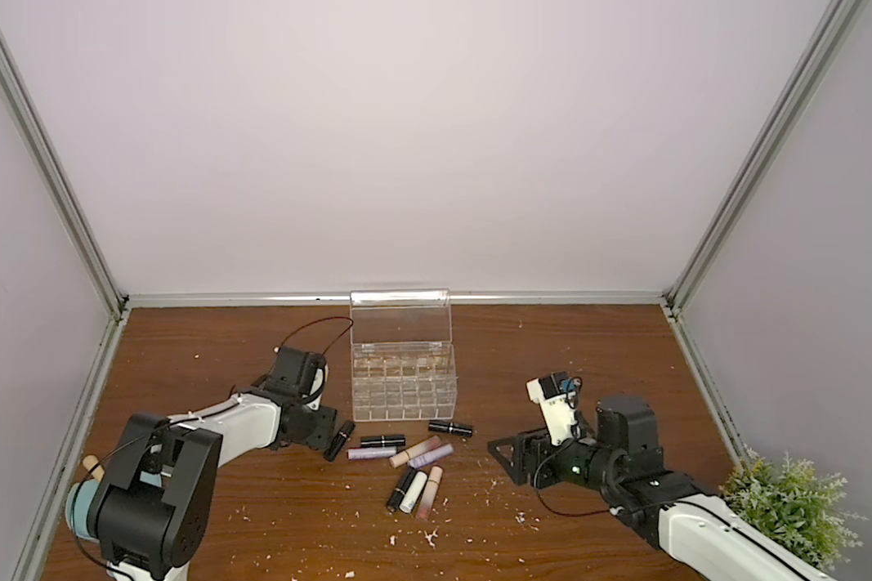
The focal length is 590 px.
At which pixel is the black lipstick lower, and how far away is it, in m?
(407, 473), 0.967 m
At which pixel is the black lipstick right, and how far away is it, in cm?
(436, 424), 103.0 cm
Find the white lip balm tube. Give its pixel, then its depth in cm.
(416, 484), 95.3 cm
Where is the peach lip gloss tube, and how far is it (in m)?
(400, 458), 0.984 m
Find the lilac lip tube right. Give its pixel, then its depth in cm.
(440, 452), 99.1 cm
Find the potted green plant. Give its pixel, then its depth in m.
(799, 504), 0.747 m
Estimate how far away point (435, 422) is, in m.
1.037
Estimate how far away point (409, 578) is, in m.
0.871
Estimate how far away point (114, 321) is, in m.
1.266
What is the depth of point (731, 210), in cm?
106.6
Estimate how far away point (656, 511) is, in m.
0.606
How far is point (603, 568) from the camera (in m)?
0.879
